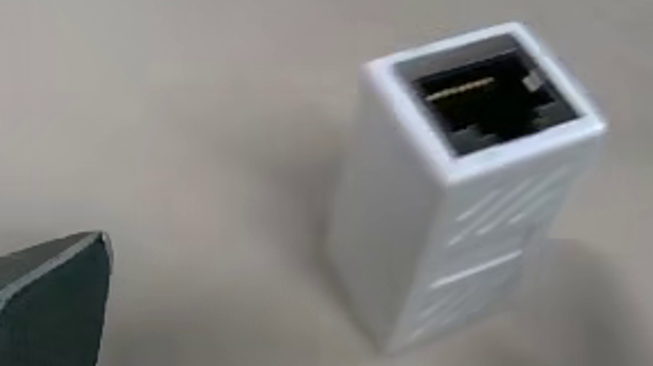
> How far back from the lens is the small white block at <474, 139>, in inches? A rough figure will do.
about 4 inches
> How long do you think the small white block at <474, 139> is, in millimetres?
about 40 millimetres
